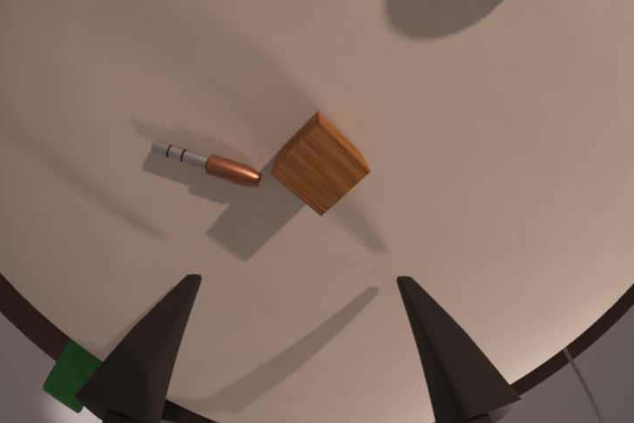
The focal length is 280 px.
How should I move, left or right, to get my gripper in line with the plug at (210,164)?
left
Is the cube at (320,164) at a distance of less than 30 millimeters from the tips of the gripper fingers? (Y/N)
N
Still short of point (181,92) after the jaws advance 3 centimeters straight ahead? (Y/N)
N
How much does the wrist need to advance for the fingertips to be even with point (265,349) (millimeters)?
approximately 13 millimeters
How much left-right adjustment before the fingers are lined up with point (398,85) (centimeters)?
right: 4.3 centimeters
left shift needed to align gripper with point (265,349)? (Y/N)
Y
